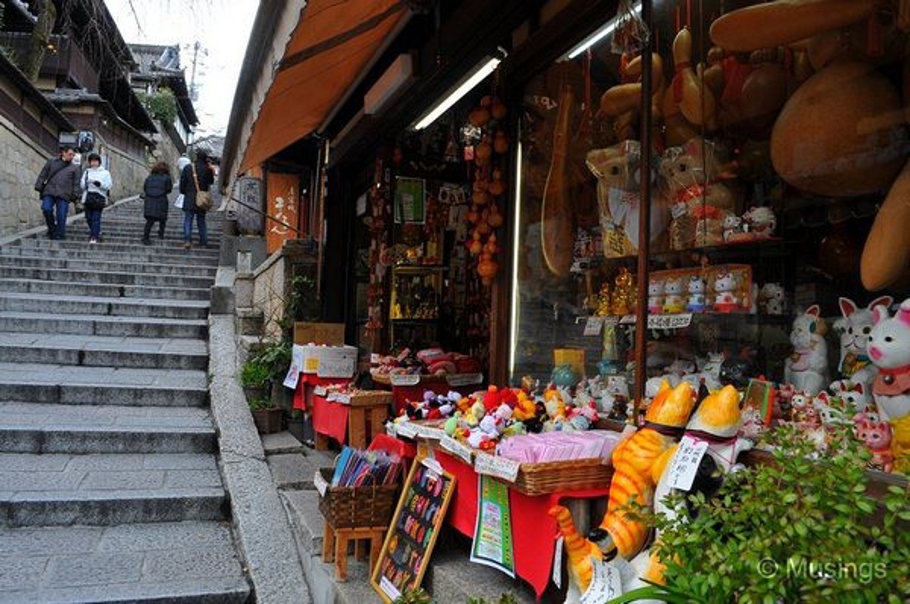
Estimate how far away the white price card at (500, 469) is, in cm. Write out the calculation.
Edges: (474, 460), (518, 472)
Physical size ≈ 20.1 cm
Size in pixels = √((518 − 474)² + (472 − 460)²) = 46 px
Focal length ≈ 650 px
Depth = focal length × physical size ÷ size in pixels = 650 × 20.1 ÷ 46 = 284.0 cm
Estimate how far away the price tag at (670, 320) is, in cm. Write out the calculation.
Edges: (647, 322), (691, 320)
Physical size ≈ 22.2 cm
Size in pixels = √((691 − 647)² + (322 − 320)²) = 44 px
Depth = focal length × physical size ÷ size in pixels = 650 × 22.2 ÷ 44 = 328.0 cm
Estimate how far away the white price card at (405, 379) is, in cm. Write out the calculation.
Edges: (389, 379), (420, 380)
Physical size ≈ 24.7 cm
Size in pixels = √((420 − 389)² + (380 − 379)²) = 31 px
Depth = focal length × physical size ÷ size in pixels = 650 × 24.7 ÷ 31 = 517.9 cm
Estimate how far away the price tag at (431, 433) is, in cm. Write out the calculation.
Edges: (419, 431), (444, 434)
Physical size ≈ 13.7 cm
Size in pixels = √((444 − 419)² + (434 − 431)²) = 25 px
Depth = focal length × physical size ÷ size in pixels = 650 × 13.7 ÷ 25 = 356.2 cm
